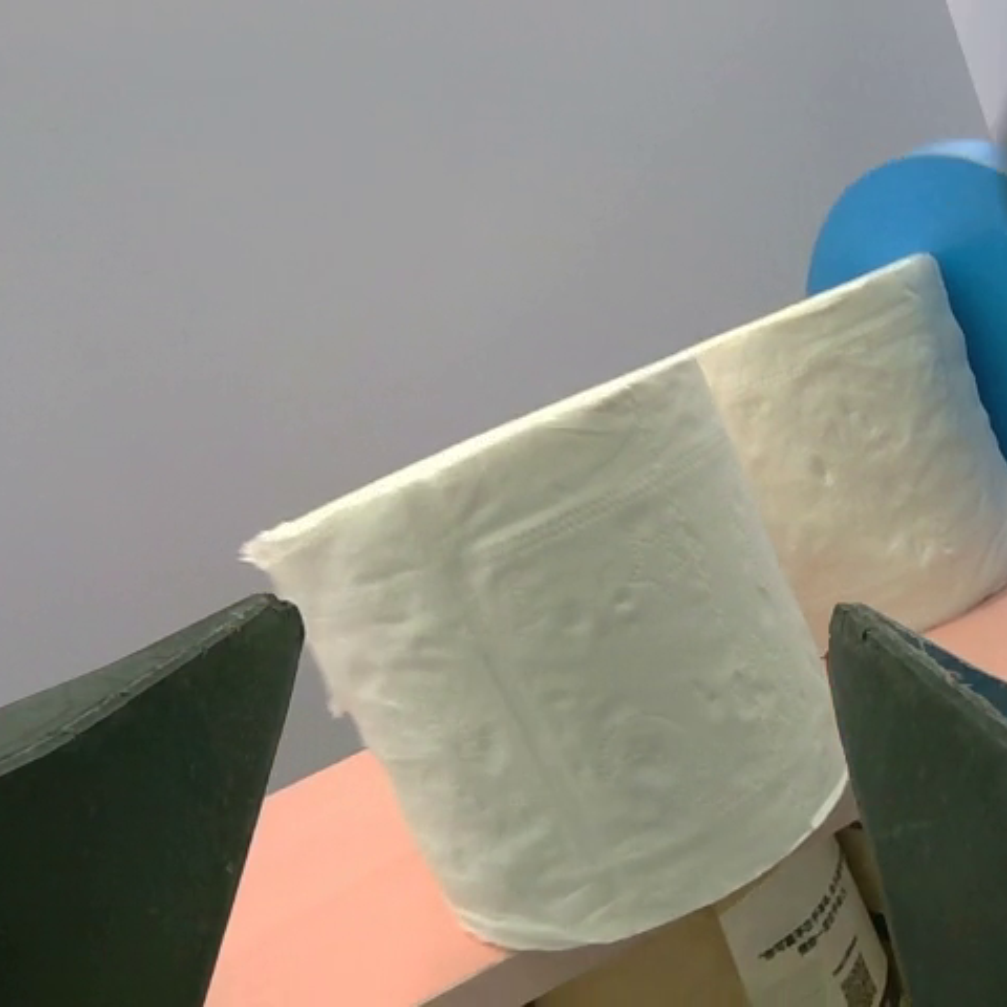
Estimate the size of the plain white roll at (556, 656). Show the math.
Real size: about 10.2 cm
Opposite edges: (463, 443), (671, 918)
Size in the image = sqrt((671 - 463)^2 + (918 - 443)^2) = 519 px
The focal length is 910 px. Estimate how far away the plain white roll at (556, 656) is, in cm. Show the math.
Depth = focal length * real size / size in the image = 910 * 10.2 / 519 = 17.9 cm
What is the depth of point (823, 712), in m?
0.200
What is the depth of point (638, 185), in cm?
63.7
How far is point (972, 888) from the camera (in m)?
0.093
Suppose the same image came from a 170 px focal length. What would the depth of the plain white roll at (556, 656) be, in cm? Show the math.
Depth = focal length * real size / size in the image = 170 * 10.2 / 519 = 3.3 cm
